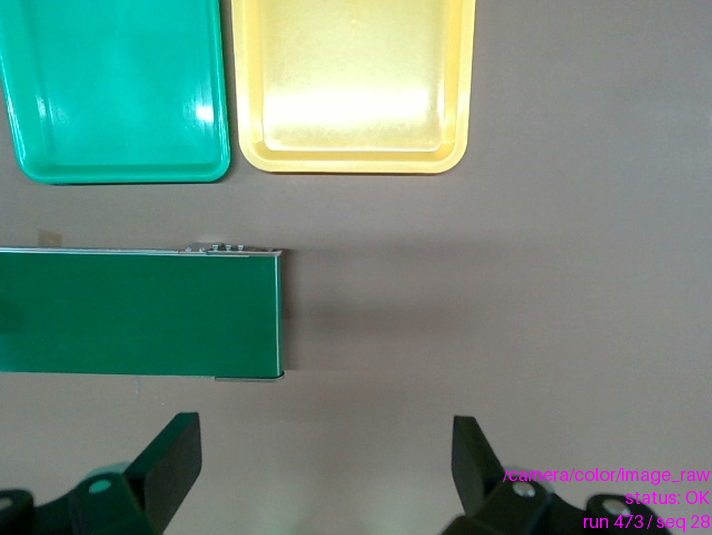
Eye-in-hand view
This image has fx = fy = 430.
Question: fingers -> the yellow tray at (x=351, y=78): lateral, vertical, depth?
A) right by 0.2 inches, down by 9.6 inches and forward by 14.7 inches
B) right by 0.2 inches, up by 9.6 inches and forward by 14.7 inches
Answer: B) right by 0.2 inches, up by 9.6 inches and forward by 14.7 inches

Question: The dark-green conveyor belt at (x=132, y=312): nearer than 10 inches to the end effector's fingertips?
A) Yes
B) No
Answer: B) No

